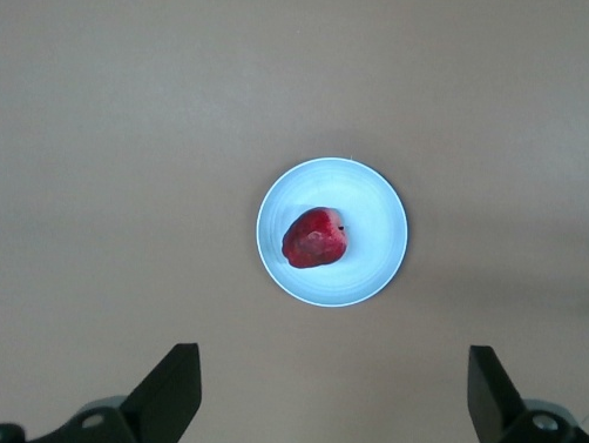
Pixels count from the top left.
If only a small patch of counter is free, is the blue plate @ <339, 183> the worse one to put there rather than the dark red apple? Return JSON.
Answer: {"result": "yes"}
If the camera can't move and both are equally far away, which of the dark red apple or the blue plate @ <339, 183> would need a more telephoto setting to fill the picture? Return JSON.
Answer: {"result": "the dark red apple"}
